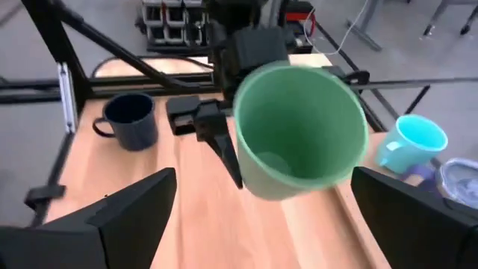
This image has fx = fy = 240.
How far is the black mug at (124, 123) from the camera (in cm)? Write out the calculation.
Actual size ~ 11.5 cm
Edge pixels: (121, 95), (127, 149)
Size in the image = sqrt((127 - 121)**2 + (149 - 95)**2) = 54 px
Depth = focal length * actual size / size in the image = 240 * 11.5 / 54 = 51.1 cm
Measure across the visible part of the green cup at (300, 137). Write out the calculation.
Actual size ~ 8.7 cm
Edge pixels: (281, 62), (314, 189)
Size in the image = sqrt((314 - 281)**2 + (189 - 62)**2) = 131 px
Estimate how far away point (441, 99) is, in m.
2.14
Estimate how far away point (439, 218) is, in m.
0.06
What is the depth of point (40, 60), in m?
2.10
